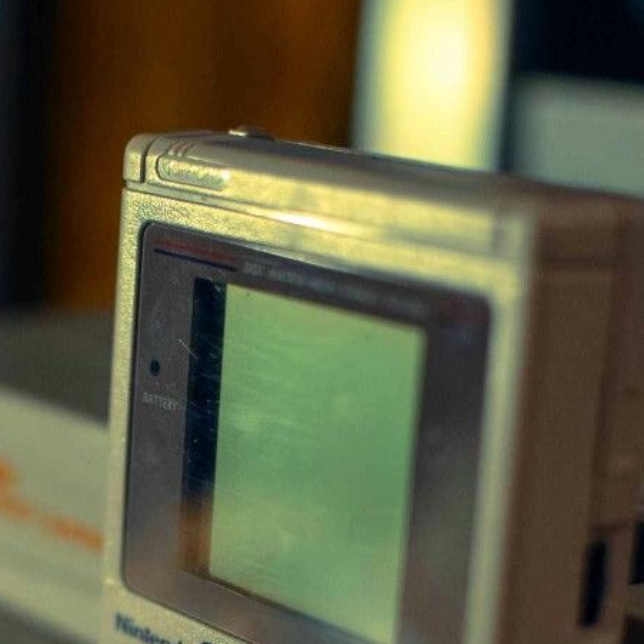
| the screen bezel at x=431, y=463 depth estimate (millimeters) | 366 |
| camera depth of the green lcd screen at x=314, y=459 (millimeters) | 388 |
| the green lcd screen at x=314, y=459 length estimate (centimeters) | 4.9 |
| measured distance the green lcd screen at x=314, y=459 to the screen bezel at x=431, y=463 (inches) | 1.1 |
